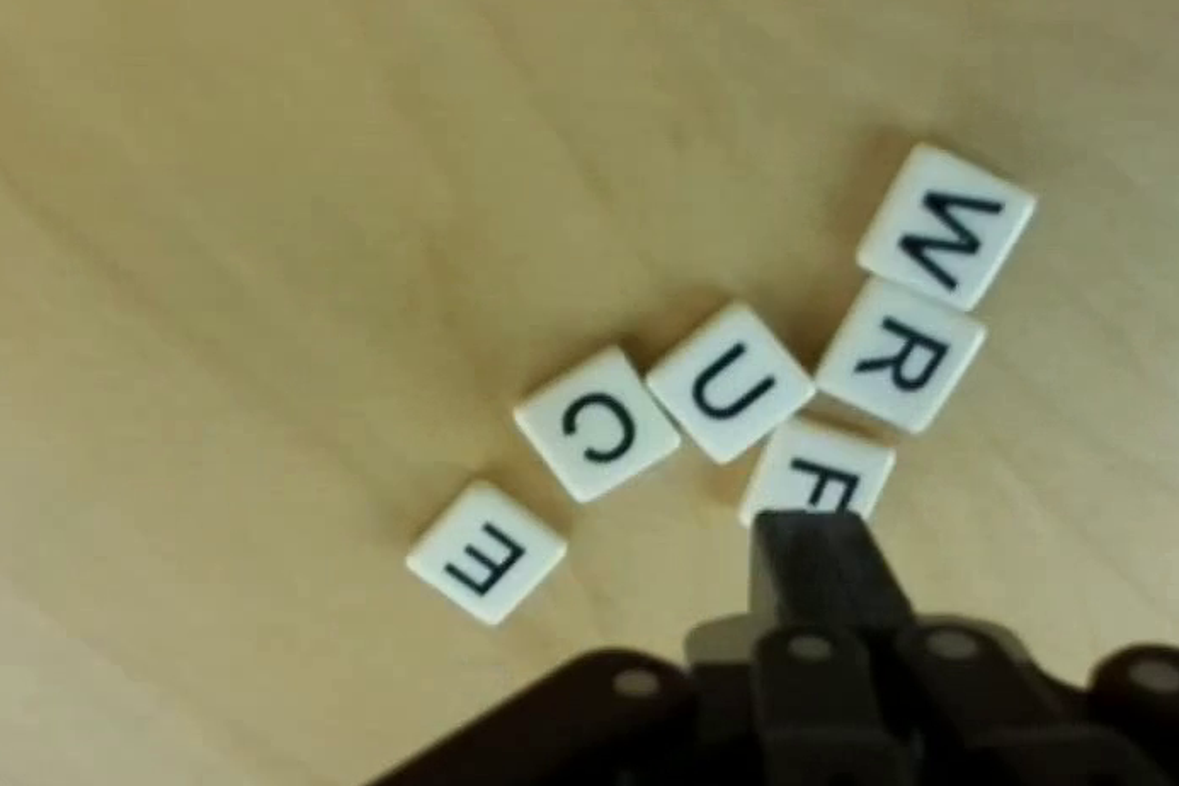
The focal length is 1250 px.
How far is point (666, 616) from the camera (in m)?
0.201
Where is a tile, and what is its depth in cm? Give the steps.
Pixel: (730, 385)
Edges: (681, 425), (779, 344)
Span in pixels = √((779 - 681)² + (425 - 344)²) = 127 px
Physical span ≈ 1.8 cm
Depth = focal length · physical span / span in pixels = 1250 · 1.8 / 127 = 17.7 cm
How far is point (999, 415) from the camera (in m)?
0.188
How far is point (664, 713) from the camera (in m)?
0.116
